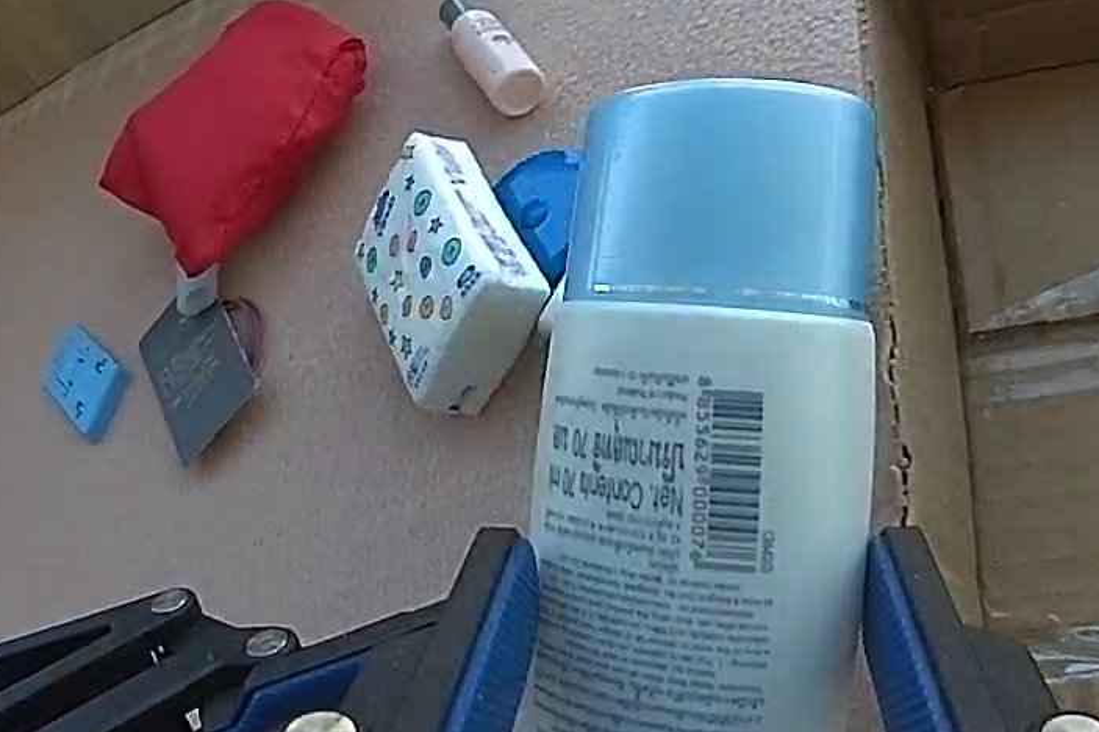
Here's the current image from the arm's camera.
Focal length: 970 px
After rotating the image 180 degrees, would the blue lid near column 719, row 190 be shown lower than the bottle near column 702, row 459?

yes

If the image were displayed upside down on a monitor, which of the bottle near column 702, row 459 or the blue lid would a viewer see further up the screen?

the bottle

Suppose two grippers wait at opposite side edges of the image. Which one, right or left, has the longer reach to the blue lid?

left

